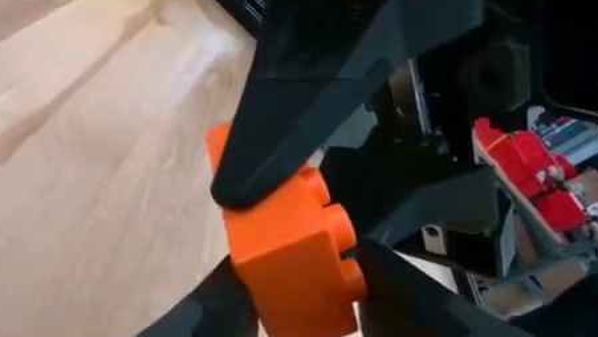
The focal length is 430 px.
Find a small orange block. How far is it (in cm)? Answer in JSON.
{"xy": [289, 236], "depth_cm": 8.2}
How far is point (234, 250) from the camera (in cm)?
8.5
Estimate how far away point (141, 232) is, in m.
0.234
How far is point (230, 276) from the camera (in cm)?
8.4
